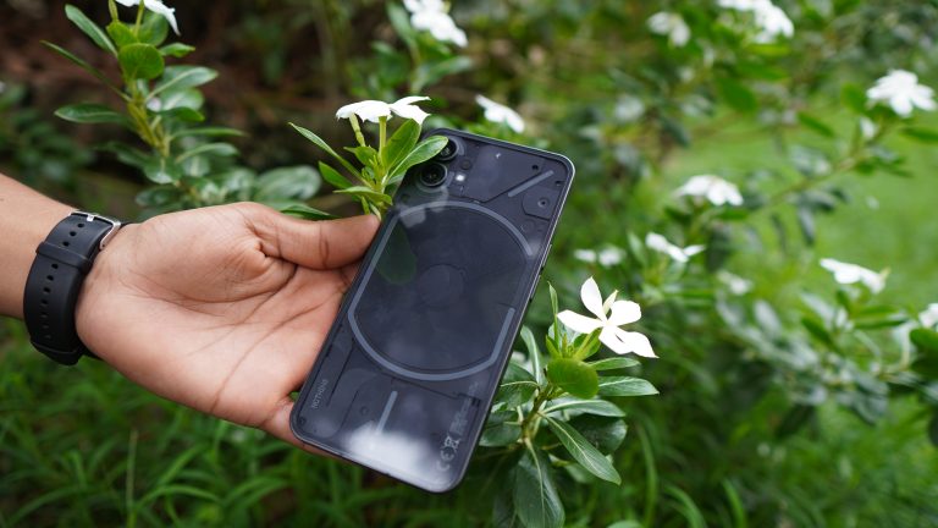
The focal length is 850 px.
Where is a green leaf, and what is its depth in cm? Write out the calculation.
Pixel: (585, 407)
Edges: (545, 407), (624, 411)
Span in pixels = √((624 - 545)² + (411 - 407)²) = 79 px
True span ≈ 3.5 cm
Distance = focal length × true span / span in pixels = 850 × 3.5 / 79 = 37.7 cm
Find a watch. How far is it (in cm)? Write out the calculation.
Pixel: (62, 284)
Edges: (44, 353), (83, 212)
Span in pixels = √((83 - 44)² + (353 - 212)²) = 146 px
True span ≈ 7.0 cm
Distance = focal length × true span / span in pixels = 850 × 7.0 / 146 = 40.8 cm
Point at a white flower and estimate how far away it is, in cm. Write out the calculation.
Pixel: (608, 322)
Edges: (580, 297), (655, 356)
Span in pixels = √((655 - 580)² + (356 - 297)²) = 95 px
True span ≈ 3.7 cm
Distance = focal length × true span / span in pixels = 850 × 3.7 / 95 = 33.1 cm
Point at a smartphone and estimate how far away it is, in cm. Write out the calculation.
Pixel: (435, 311)
Edges: (362, 465), (516, 144)
Span in pixels = √((516 - 362)² + (465 - 144)²) = 356 px
True span ≈ 16.3 cm
Distance = focal length × true span / span in pixels = 850 × 16.3 / 356 = 38.9 cm
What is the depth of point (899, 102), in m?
0.487
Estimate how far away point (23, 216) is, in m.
0.430
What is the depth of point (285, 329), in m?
0.411
